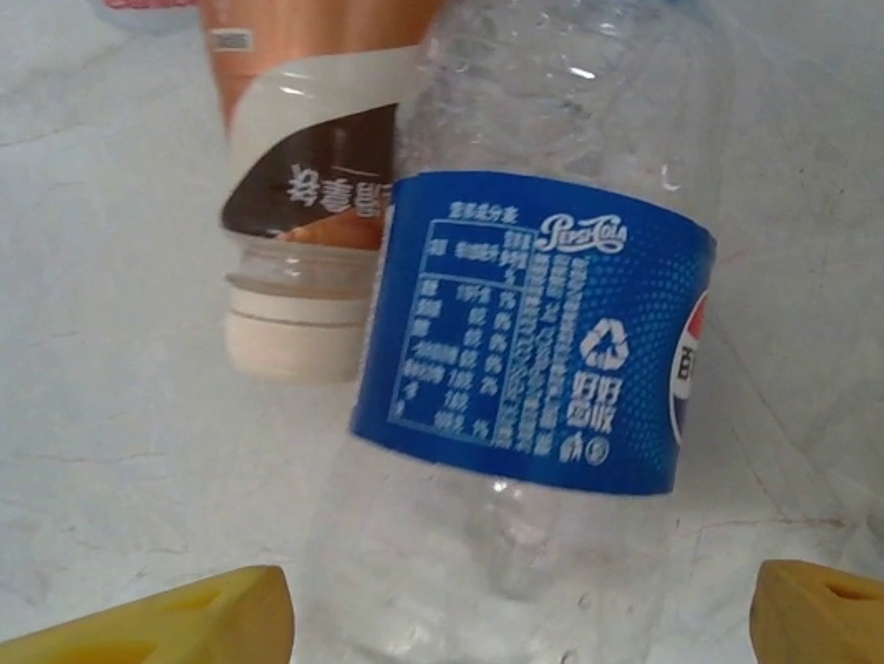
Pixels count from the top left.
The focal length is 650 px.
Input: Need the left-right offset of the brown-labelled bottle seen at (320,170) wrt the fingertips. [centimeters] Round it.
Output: Left by 4cm
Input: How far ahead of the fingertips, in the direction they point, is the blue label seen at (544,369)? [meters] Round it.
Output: 0.01m
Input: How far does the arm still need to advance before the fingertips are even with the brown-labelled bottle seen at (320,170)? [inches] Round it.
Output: 2in
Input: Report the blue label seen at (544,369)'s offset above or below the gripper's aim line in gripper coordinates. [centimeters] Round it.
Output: Up by 3cm
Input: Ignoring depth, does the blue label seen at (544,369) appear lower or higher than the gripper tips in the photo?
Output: Higher
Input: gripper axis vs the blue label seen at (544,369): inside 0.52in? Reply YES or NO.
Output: NO
